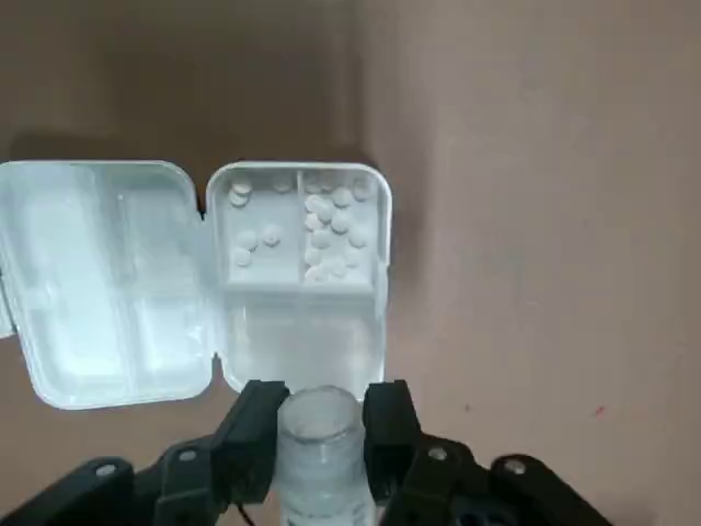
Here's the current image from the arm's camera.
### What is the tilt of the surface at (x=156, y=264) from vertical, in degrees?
Approx. 88 deg.

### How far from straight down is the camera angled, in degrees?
Approx. 20 deg.

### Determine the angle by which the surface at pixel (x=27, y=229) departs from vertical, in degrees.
Approx. 68 deg.

